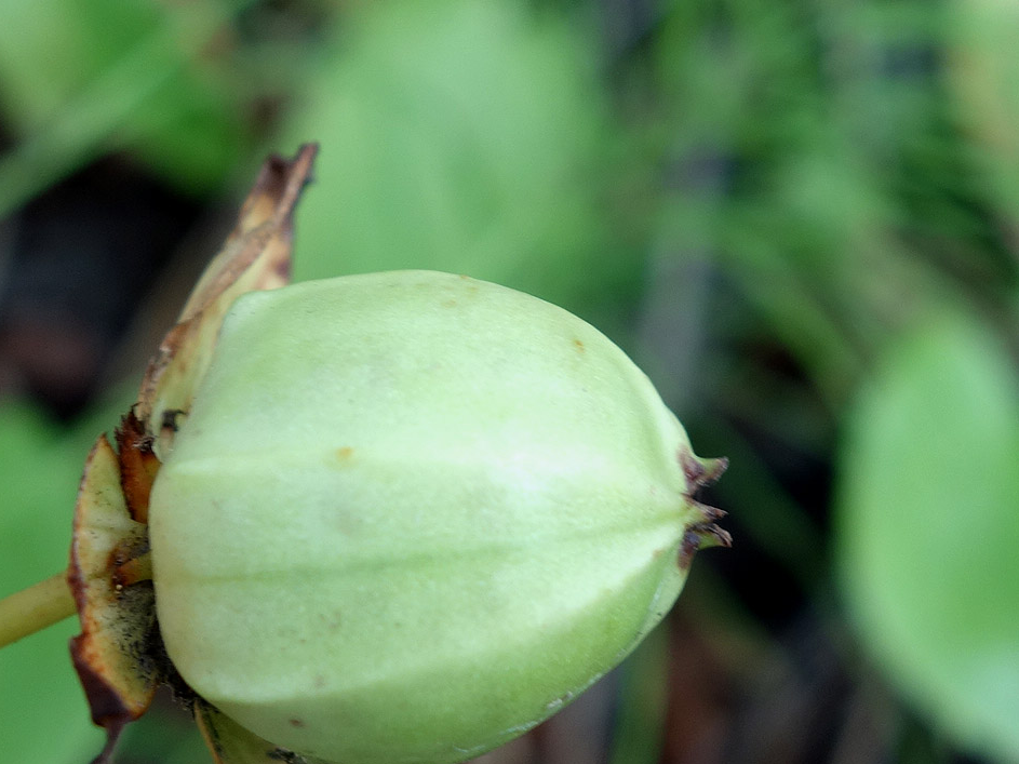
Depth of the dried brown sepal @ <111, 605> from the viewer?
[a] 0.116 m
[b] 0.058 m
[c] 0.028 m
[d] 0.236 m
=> b
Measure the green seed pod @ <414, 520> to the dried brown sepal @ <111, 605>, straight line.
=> 0.012 m
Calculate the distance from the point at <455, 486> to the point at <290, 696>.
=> 0.009 m
